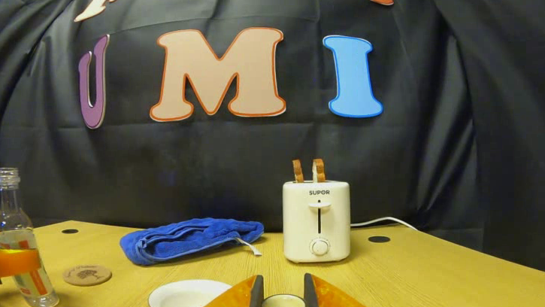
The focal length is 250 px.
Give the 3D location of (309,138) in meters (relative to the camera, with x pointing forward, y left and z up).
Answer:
(0.663, -0.102, 0.047)

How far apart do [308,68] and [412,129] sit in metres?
0.37

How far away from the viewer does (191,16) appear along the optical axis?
659 millimetres

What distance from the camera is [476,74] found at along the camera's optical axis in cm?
55.0

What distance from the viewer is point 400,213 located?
0.64 metres

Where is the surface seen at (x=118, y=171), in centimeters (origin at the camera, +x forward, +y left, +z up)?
(62.5, 46.7, -5.2)

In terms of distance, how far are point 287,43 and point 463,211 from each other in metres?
0.81

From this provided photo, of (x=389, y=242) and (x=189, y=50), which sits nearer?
(x=389, y=242)

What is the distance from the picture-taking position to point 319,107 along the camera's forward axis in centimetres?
66.6

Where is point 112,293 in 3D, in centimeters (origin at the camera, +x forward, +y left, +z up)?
(23.6, 23.7, -21.7)

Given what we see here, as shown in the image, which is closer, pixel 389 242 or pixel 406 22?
pixel 389 242

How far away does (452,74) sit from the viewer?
61.8 cm

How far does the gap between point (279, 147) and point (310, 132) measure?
0.10m

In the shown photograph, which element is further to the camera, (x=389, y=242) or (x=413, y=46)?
(x=413, y=46)

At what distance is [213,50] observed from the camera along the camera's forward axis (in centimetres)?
65.5

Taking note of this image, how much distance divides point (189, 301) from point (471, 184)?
31.03 inches

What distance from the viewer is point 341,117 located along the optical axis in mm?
665

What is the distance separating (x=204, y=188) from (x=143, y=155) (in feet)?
0.70

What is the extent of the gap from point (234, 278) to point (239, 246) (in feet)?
0.66

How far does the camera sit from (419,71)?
0.65 meters

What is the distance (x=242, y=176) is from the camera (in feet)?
2.14
